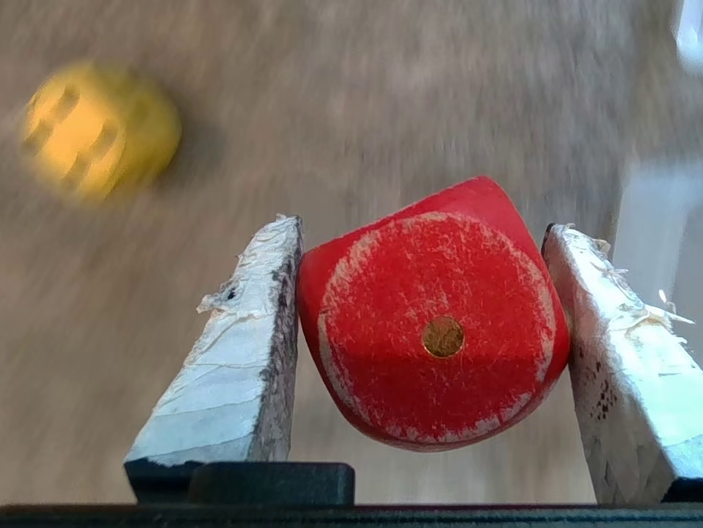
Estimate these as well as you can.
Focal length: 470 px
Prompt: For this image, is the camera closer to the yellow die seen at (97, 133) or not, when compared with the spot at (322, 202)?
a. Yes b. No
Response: a

